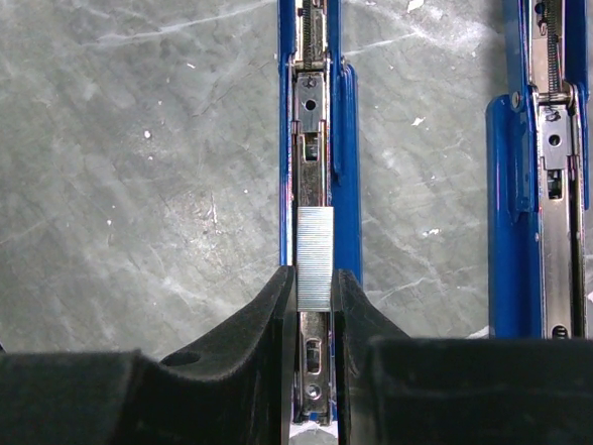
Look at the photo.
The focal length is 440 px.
**Question:** what is the distance from camera to the point at [48, 152] minus the distance to the point at [285, 25]
**Answer:** 3.6 cm

**Question:** Please report the distance between the lens and the point at [340, 285].
**Answer:** 12.3 cm

**Question:** Which is closer to where the photo was taken from, the point at [142, 47] or the point at [212, 360]?
**Answer:** the point at [212, 360]

**Question:** Calculate the distance from the point at [461, 148] to the point at [212, 360].
**Answer:** 14.4 cm

**Question:** Report the depth value at the point at [442, 286].
**Answer:** 18.2 cm

**Question:** Length of the straight line joining the point at [48, 152] and the point at [285, 25]?
**Answer:** 12.6 cm

**Question:** what is distance between the point at [142, 47] and the point at [442, 286]
**Answer:** 17.0 cm

**Question:** Need depth of the point at [461, 148] from the camera.
**Answer:** 17.8 cm

